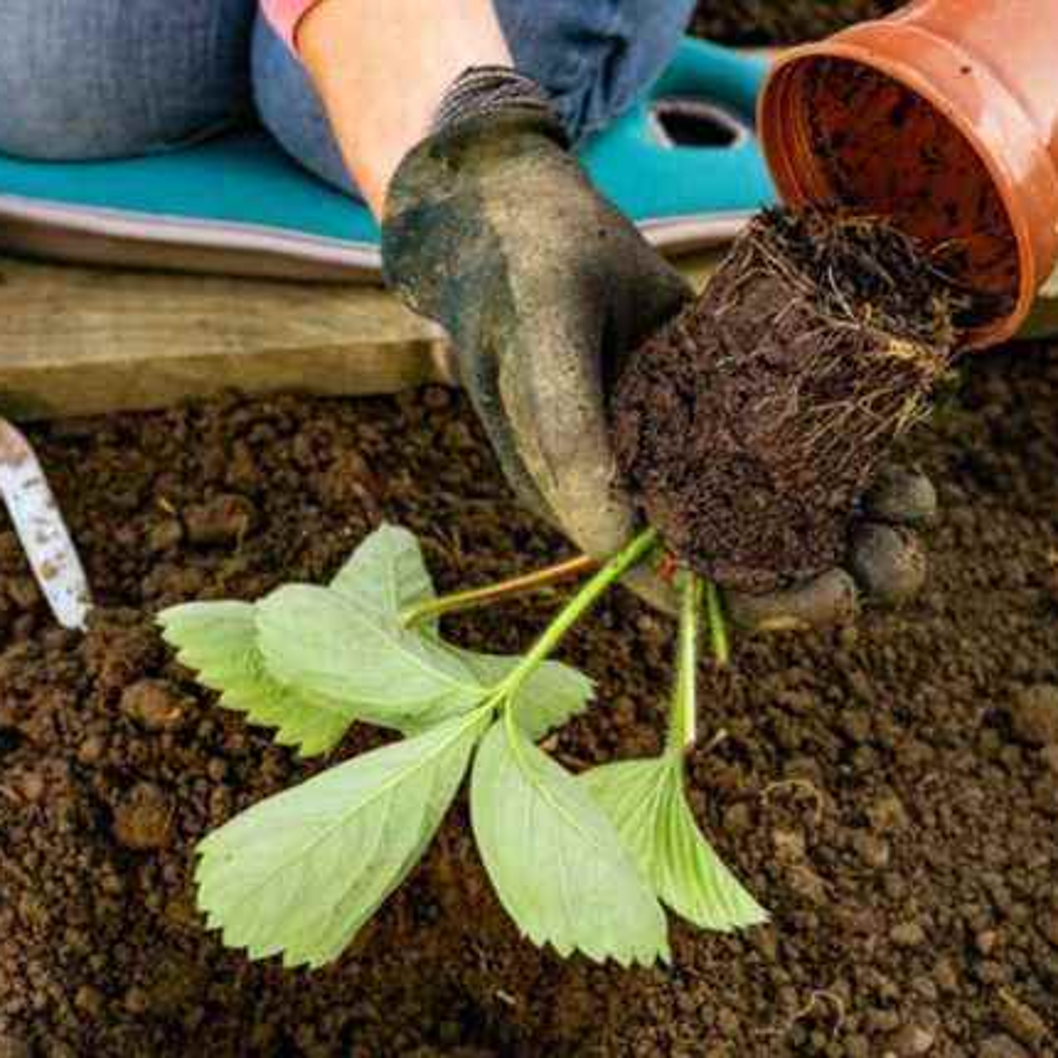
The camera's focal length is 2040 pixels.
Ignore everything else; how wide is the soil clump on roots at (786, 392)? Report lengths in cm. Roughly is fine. About 7 centimetres across.
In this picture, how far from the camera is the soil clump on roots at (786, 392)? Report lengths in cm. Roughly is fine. 60 centimetres, roughly.
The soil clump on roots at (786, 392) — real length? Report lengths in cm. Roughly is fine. Estimated 11 centimetres.
